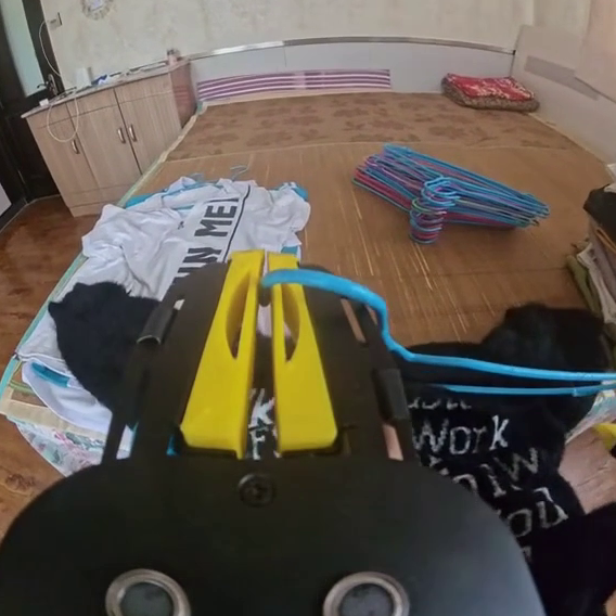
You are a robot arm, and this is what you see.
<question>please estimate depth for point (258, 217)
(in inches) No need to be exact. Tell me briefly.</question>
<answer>Point (258, 217) sits 27in from the camera.</answer>
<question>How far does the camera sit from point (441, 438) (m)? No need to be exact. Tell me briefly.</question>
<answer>The z-distance from the camera to point (441, 438) is 0.37m.</answer>
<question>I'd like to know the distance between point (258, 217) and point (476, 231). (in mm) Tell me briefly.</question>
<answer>From point (258, 217) to point (476, 231) it is 531mm.</answer>
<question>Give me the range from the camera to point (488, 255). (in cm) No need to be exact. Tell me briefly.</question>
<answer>Along the camera's viewing axis, point (488, 255) is 61cm out.</answer>
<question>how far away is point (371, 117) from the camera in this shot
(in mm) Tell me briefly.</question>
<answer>The z-distance from the camera to point (371, 117) is 1269mm.</answer>
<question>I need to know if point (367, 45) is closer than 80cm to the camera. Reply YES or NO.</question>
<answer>NO</answer>
